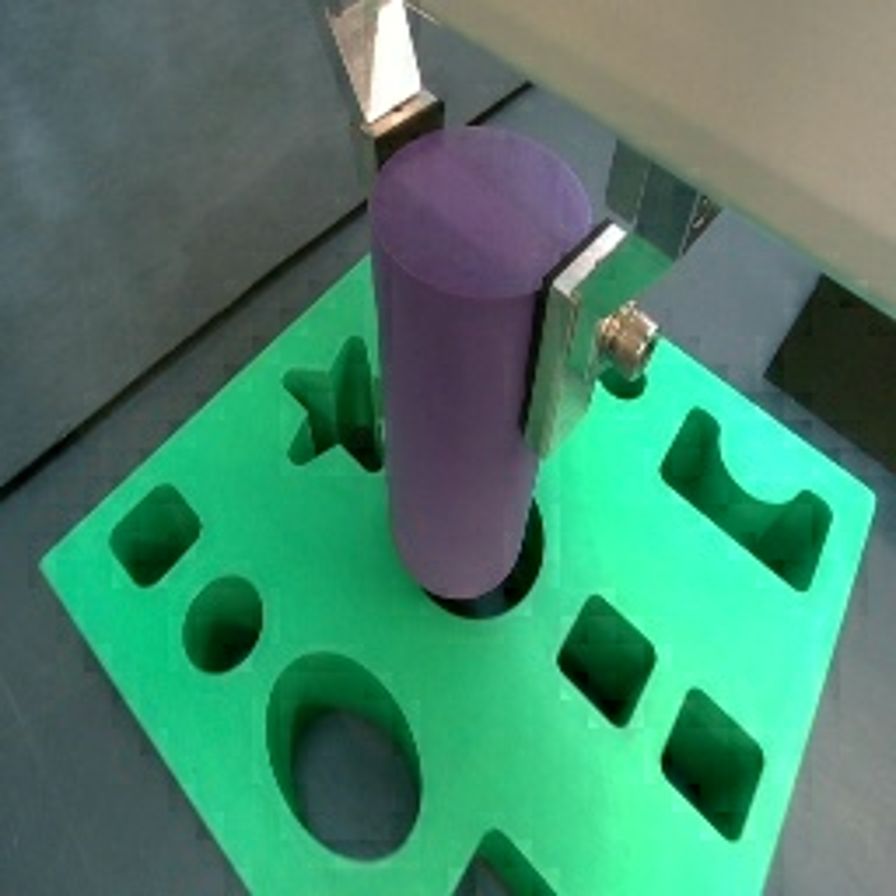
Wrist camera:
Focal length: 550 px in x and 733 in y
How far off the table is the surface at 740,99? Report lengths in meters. 0.200 metres
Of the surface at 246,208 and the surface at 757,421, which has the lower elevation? The surface at 246,208
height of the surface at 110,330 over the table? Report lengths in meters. 0.021 metres
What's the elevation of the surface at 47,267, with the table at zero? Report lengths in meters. 0.046 metres
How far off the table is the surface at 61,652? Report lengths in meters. 0.000 metres
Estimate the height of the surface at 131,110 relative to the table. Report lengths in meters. 0.071 metres
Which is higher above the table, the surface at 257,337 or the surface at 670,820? The surface at 670,820
